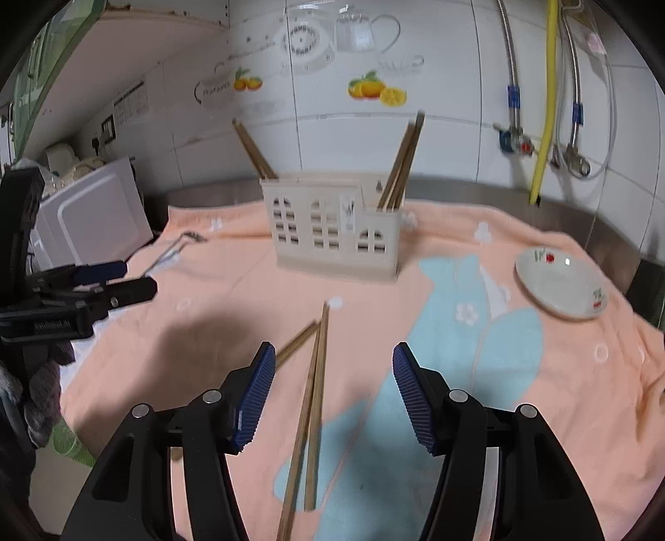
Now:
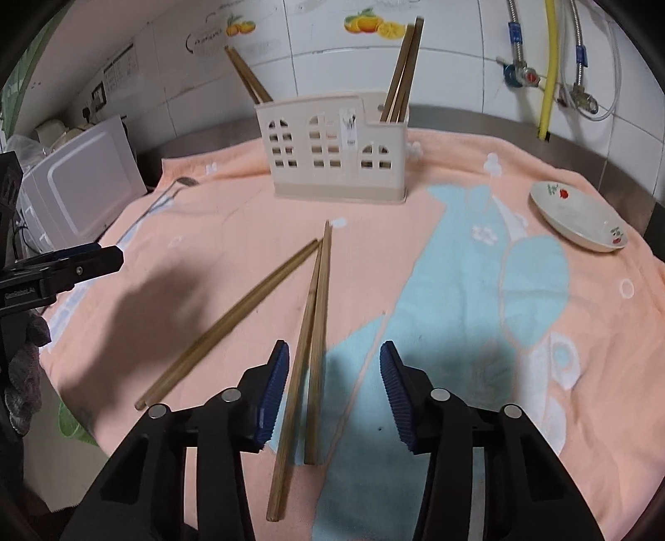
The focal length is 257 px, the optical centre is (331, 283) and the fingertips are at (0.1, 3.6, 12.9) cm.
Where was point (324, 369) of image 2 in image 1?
[320, 440]
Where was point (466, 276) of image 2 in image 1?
[444, 360]
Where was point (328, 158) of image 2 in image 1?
[327, 239]
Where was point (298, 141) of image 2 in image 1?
[300, 221]
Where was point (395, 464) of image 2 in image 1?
[372, 514]
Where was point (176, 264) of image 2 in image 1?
[185, 328]
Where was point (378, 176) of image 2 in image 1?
[373, 258]
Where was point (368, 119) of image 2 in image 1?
[366, 206]
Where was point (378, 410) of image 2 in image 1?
[360, 473]
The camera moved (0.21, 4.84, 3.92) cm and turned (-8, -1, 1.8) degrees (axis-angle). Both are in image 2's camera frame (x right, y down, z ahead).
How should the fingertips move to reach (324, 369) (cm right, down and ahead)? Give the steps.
In image 1: (320, 440)
Lens distortion: too large to triangulate
Estimated depth ≈ 16.6 cm
Right of the camera ≈ -0.5 cm
Down from the camera ≈ 5.8 cm
From the fingertips = (right, down, depth) - fingertips = (-0.5, 5.8, 16.6) - (0.1, 3.6, 12.9) = (-0.6, 2.2, 3.7) cm
Would closing now pinch that exact spot? no
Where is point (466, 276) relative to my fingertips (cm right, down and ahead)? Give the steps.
In image 1: (444, 360)
Lens distortion: too large to triangulate
Estimated depth ≈ 21.1 cm
Right of the camera ≈ 12.3 cm
Down from the camera ≈ -0.6 cm
From the fingertips = (right, down, depth) - fingertips = (12.3, -0.6, 21.1) - (0.1, 3.6, 12.9) = (12.2, -4.2, 8.2) cm
Would closing now pinch that exact spot? no
